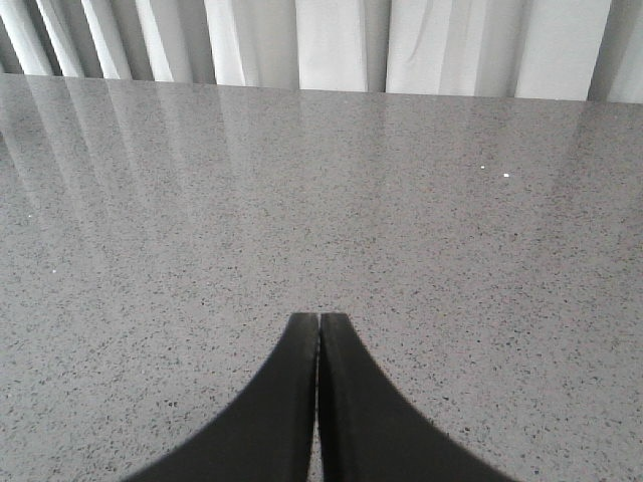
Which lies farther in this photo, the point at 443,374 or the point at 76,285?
the point at 76,285

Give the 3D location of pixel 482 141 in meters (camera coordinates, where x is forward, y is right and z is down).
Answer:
(0.615, 0.204, -0.109)

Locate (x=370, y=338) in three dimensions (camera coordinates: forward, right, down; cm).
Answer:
(38.0, 4.0, 8.4)

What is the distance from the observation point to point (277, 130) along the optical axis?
658mm

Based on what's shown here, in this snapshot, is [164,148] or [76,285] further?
[164,148]

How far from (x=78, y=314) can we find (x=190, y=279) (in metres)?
0.09

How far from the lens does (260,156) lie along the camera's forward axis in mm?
606

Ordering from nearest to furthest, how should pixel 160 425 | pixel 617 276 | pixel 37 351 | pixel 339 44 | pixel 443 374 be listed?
pixel 160 425 < pixel 443 374 < pixel 37 351 < pixel 617 276 < pixel 339 44

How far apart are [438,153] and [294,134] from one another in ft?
0.61

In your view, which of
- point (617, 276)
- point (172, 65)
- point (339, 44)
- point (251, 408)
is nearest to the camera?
point (251, 408)

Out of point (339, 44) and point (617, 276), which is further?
point (339, 44)

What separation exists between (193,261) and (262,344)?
0.12 meters

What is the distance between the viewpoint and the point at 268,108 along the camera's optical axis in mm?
709

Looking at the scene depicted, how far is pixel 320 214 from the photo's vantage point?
508 mm

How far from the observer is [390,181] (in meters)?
0.55

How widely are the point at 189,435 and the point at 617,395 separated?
0.29 meters

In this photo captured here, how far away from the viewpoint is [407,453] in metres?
0.06

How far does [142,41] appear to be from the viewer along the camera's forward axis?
78.9cm

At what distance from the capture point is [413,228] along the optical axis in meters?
0.48

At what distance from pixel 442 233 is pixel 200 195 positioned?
0.26 m

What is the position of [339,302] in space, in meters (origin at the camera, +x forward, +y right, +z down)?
(0.411, 0.017, 0.061)

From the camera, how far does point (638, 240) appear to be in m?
0.46

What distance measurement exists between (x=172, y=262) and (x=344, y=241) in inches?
6.34
